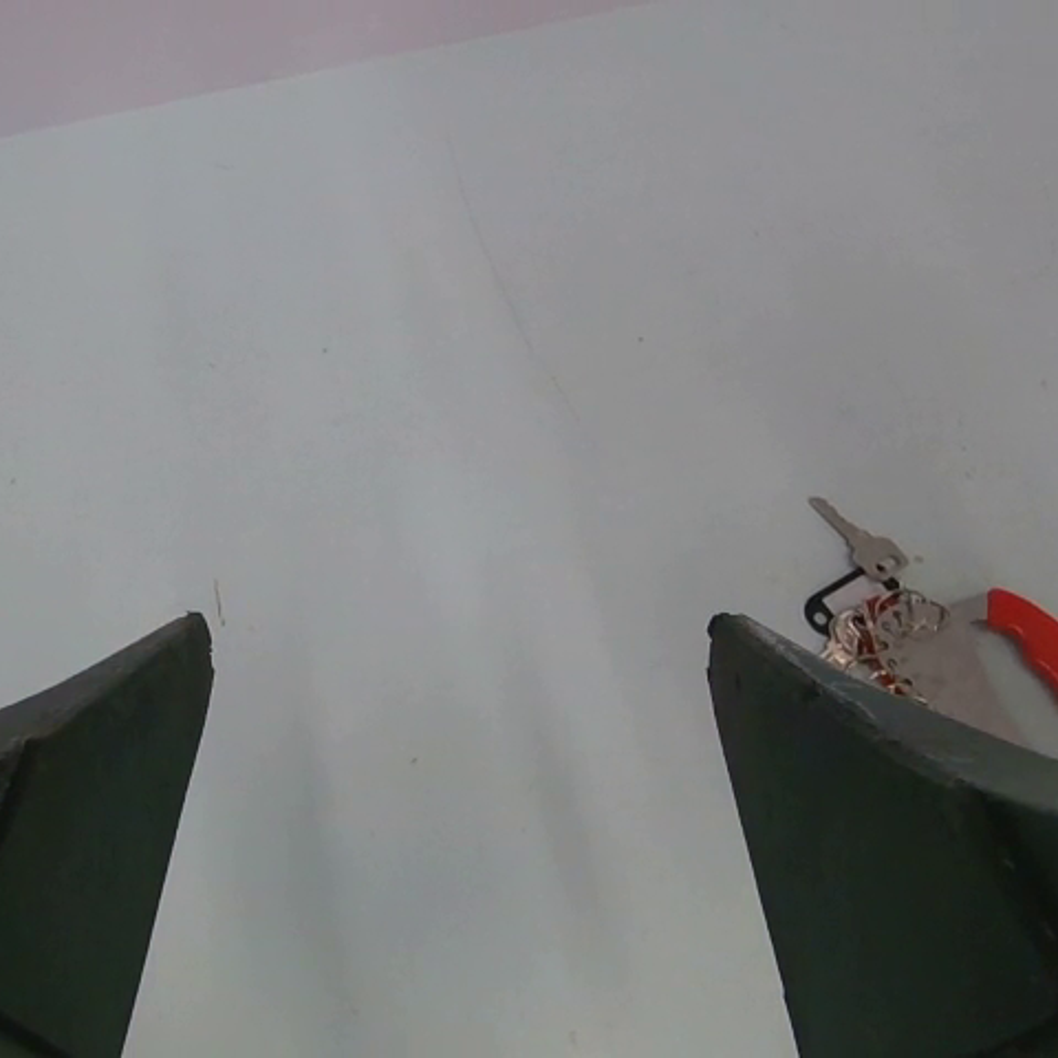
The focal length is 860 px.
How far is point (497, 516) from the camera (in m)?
0.43
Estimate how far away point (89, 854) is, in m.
0.10
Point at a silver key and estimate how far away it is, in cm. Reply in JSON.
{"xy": [878, 556], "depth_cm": 41.1}
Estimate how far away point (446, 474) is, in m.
0.45
